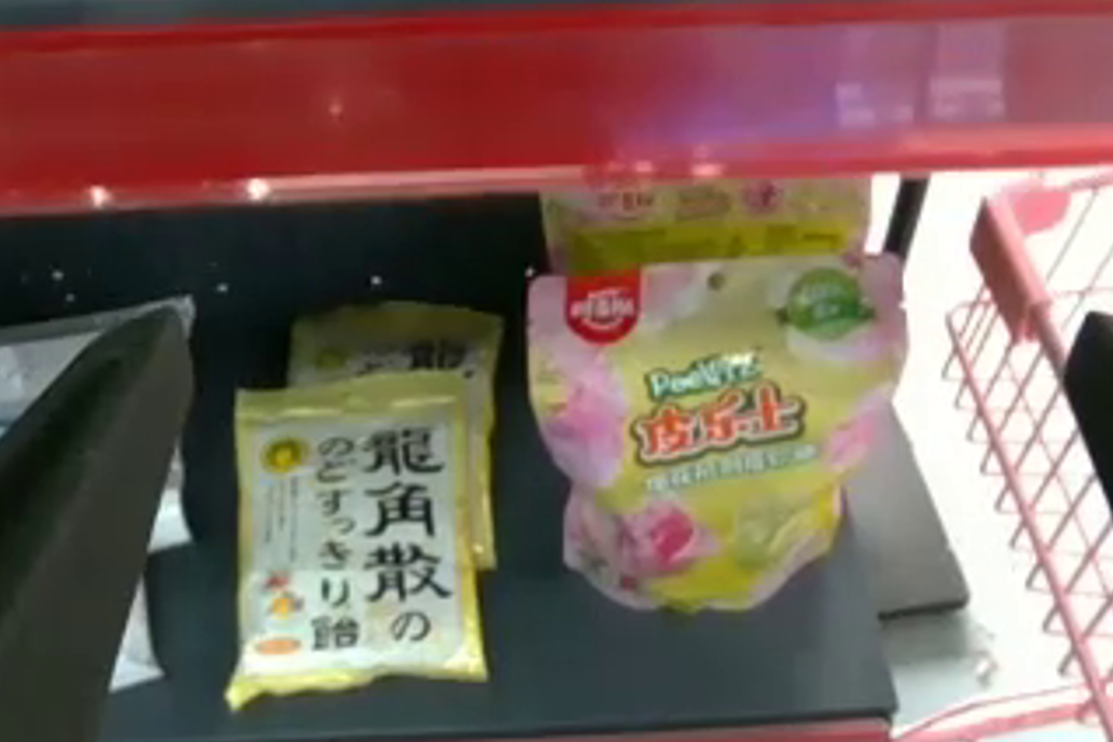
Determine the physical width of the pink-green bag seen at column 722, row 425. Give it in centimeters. 15.4
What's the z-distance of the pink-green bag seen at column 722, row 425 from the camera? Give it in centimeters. 53.0
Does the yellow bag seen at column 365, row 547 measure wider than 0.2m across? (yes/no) No
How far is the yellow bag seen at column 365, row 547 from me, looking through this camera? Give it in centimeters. 61.1
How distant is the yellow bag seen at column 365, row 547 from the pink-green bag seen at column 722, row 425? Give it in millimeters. 205
